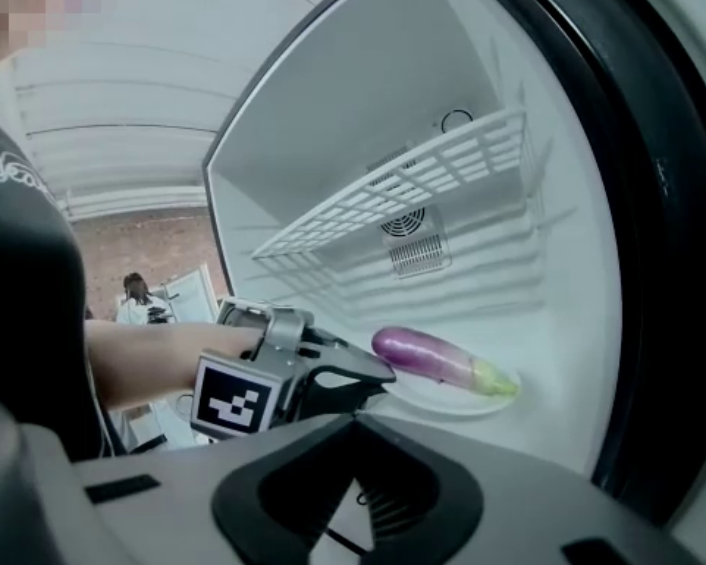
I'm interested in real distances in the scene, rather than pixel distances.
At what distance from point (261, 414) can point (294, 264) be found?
0.955 ft

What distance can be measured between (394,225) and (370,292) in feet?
0.435

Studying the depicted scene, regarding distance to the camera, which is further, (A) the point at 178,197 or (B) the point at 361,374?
(A) the point at 178,197

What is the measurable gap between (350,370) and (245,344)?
0.100 meters

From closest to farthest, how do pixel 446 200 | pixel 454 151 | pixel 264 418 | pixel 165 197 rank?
pixel 264 418 < pixel 454 151 < pixel 446 200 < pixel 165 197

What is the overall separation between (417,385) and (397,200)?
21.3 cm

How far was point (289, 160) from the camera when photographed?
338 millimetres

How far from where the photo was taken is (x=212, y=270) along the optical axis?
2526mm

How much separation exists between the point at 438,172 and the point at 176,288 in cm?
210.2

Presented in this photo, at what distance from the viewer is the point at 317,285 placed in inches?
16.38

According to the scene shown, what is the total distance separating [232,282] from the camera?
0.304 m

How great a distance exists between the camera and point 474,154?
0.558ft

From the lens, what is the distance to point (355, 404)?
0.212 m

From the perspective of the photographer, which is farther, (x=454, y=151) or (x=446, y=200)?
(x=446, y=200)

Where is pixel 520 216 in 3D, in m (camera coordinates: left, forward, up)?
(-0.215, 0.243, 0.091)

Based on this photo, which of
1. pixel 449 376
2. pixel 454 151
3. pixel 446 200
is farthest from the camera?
pixel 446 200

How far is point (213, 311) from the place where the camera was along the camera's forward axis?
160.3cm

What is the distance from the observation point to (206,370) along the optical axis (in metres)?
0.115

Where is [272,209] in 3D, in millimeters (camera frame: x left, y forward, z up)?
(140, 372, 130)

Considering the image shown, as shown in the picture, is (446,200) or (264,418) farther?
(446,200)

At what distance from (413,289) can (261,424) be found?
0.978 feet

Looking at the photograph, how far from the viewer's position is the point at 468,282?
0.993 ft

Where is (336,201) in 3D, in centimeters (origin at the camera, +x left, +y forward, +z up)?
(1.6, 20.9, 7.8)
